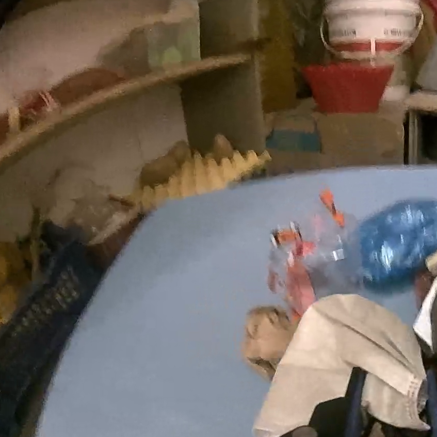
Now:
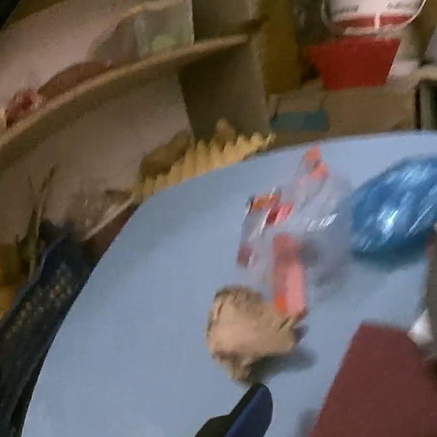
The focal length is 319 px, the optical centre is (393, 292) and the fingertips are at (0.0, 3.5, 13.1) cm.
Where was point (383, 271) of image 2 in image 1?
[383, 295]
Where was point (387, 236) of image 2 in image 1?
[388, 269]
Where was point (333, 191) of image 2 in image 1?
[345, 230]
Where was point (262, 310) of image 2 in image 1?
[288, 326]
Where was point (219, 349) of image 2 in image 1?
[255, 356]
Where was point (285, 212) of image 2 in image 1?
[309, 247]
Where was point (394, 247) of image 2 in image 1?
[393, 278]
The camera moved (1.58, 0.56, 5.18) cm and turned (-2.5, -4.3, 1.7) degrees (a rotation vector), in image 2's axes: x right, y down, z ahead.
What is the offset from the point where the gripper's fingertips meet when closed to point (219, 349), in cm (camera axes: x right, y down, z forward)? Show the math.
Match in image 1: (255, 356)
Lens distortion: too large to triangulate
Depth by eye: about 13.7 cm
Right of the camera: about -8.5 cm
Down from the camera: about 2.8 cm
From the fingertips = (right, down, depth) - fingertips = (-8.5, 2.8, 13.7) - (0.0, 3.5, 13.1) = (-8.5, -0.7, 0.6) cm
If I closed now, would that point be between the fingertips? no
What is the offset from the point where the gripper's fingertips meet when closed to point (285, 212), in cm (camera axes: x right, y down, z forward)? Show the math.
Match in image 1: (309, 247)
Lens distortion: too large to triangulate
Depth by eye: about 16.4 cm
Right of the camera: about -5.9 cm
Down from the camera: about -4.4 cm
From the fingertips = (right, down, depth) - fingertips = (-5.9, -4.4, 16.4) - (0.0, 3.5, 13.1) = (-5.9, -7.9, 3.3) cm
If I closed now, would that point be between the fingertips? no
